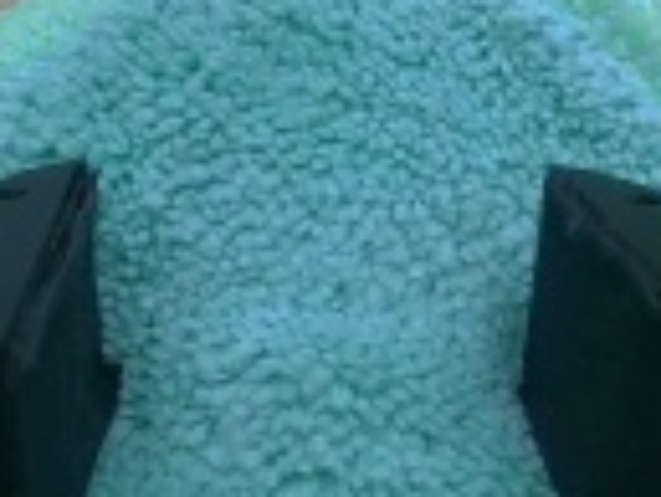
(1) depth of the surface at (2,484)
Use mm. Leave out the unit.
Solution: 70
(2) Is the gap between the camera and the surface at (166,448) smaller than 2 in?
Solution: No
